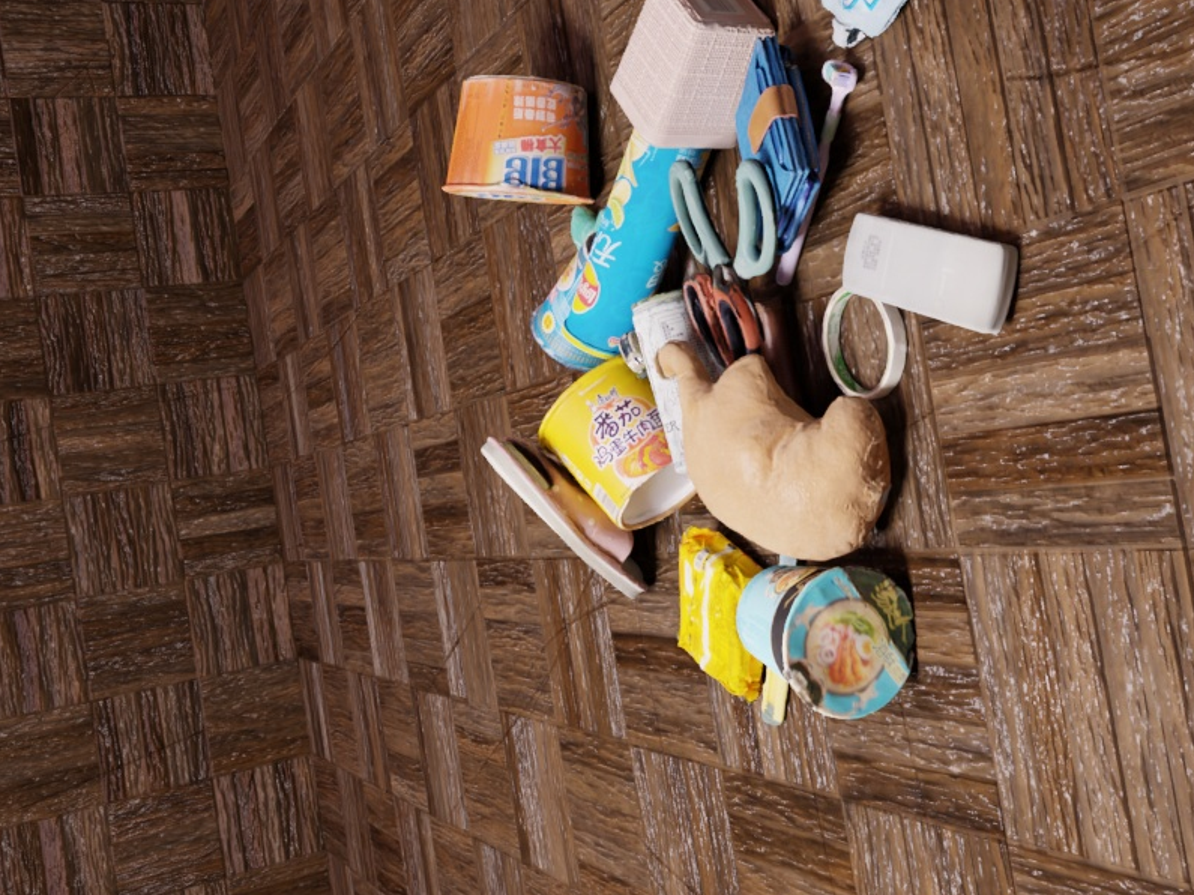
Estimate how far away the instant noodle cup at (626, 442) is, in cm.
122.4
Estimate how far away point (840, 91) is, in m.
1.02
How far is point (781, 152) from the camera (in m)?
1.01
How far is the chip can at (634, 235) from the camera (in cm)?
119.2
